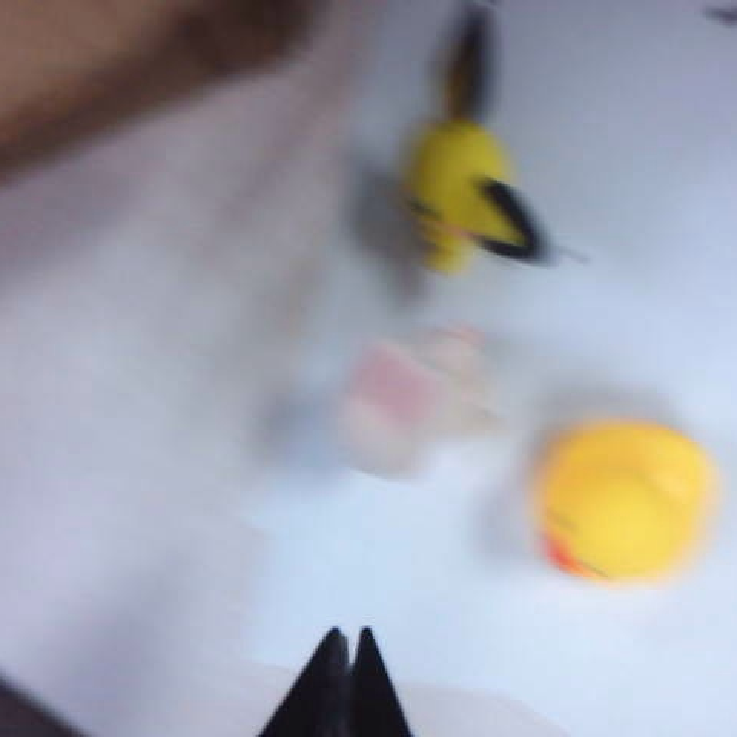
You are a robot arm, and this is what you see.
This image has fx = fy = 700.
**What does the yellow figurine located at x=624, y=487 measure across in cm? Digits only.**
4

